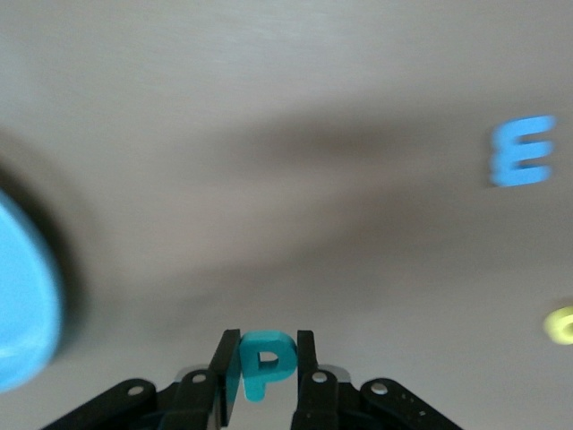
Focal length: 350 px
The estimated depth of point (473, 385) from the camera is 254 millimeters.
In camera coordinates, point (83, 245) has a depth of 231 millimeters.
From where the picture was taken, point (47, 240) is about 231 millimeters away.
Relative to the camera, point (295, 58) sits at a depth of 182 millimeters.
